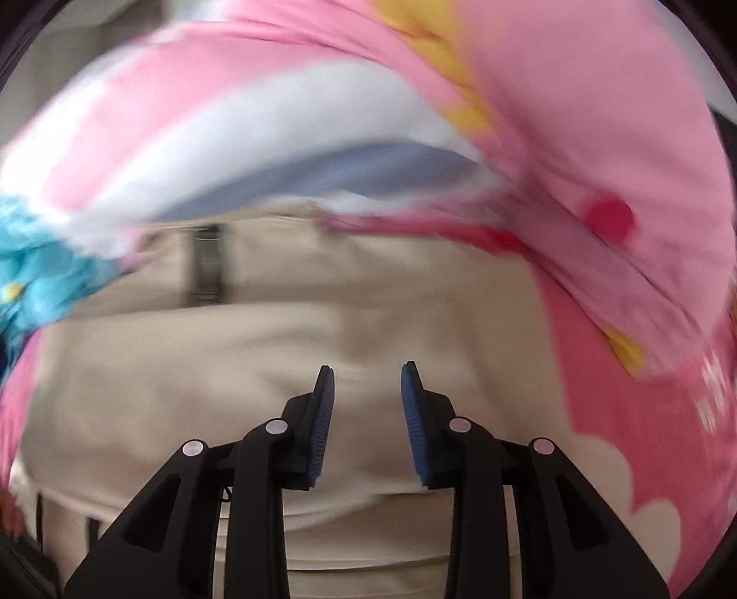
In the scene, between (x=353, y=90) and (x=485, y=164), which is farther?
(x=485, y=164)

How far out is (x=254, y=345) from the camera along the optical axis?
0.155 meters

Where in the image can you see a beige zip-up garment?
[322, 332]

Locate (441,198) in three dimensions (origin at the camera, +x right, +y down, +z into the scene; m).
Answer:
(0.054, -0.075, 0.177)

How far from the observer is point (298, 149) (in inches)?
5.02

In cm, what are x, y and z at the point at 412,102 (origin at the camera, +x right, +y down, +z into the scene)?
(2.6, -10.9, 11.8)

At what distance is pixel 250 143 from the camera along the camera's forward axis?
0.118 m

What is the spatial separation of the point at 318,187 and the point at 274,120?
0.050 metres

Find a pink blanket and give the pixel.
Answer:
(645, 437)

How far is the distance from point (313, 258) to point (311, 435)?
0.148 meters

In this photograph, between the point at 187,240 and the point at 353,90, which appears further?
the point at 187,240

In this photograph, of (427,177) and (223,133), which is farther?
(427,177)

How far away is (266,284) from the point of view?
18.0 cm

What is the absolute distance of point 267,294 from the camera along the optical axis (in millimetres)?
178

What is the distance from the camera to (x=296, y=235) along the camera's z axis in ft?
0.623

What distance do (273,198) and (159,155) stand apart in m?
0.078

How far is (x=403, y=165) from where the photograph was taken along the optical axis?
0.147m

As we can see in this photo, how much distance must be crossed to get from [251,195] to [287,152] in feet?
0.119

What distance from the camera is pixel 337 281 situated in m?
0.185
